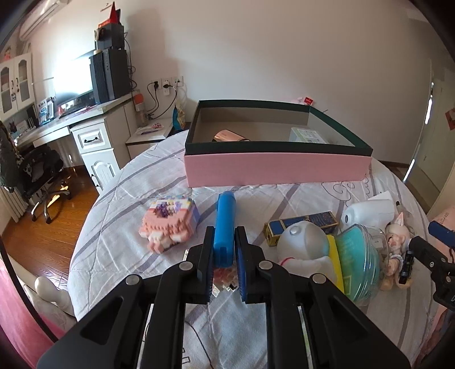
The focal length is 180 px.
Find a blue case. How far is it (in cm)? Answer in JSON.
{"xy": [223, 240], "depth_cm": 10.3}
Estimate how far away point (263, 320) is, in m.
0.097
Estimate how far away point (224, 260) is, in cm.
9.8
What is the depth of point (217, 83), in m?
1.175
